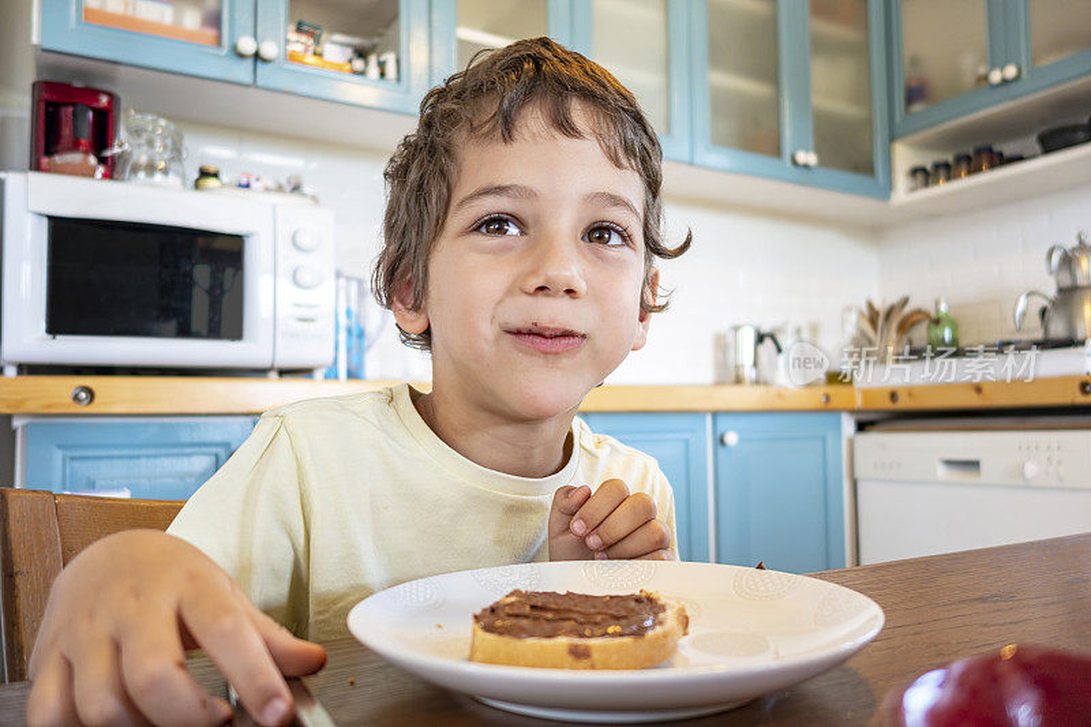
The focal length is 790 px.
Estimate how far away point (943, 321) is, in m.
2.916
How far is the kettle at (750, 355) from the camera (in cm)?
285.0
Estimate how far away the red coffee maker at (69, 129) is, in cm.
176.0
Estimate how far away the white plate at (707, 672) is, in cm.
39.1
